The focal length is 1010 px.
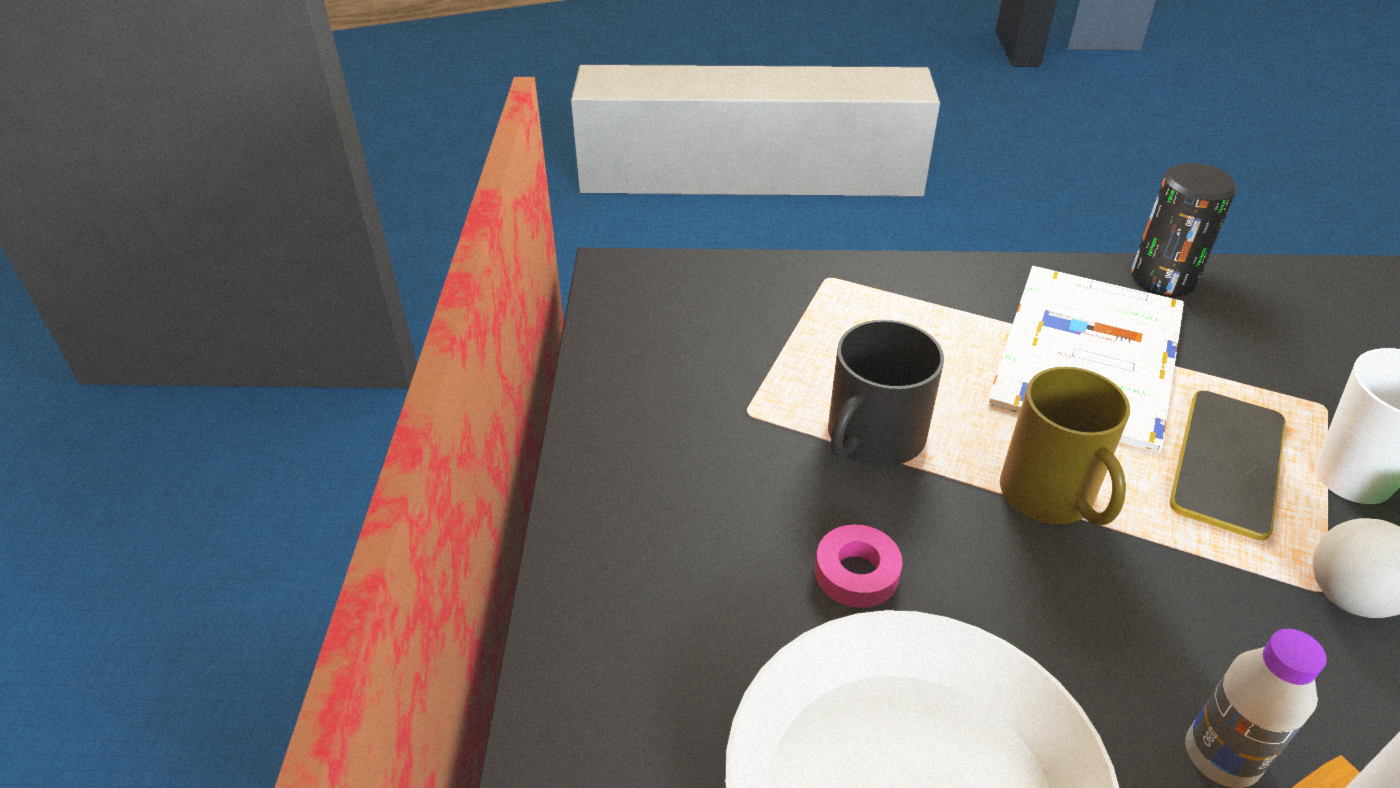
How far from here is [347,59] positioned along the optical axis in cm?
283.6

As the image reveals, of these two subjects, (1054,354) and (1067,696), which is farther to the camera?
(1054,354)

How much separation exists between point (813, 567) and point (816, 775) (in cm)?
17.2

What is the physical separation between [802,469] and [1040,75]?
227.5 cm

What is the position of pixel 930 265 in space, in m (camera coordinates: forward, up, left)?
(1.082, 0.138, -0.247)

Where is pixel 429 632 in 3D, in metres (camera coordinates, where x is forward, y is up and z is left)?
(0.641, -0.152, 0.172)

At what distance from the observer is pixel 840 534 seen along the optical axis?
790mm

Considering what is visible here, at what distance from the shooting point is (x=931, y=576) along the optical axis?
0.784 meters

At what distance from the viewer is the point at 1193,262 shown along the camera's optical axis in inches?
39.69

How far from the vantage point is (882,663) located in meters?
0.713

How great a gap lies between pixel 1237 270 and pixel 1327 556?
0.435 m

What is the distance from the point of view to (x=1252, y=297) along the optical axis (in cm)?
104.1

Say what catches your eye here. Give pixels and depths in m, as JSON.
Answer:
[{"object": "ball", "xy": [1361, 567], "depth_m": 0.716}]

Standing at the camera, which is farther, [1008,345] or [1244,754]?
[1008,345]

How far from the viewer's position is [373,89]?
2.703m

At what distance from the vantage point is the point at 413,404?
2.124 ft

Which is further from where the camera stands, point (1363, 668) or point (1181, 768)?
point (1363, 668)

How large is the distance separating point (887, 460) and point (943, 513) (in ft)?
0.216
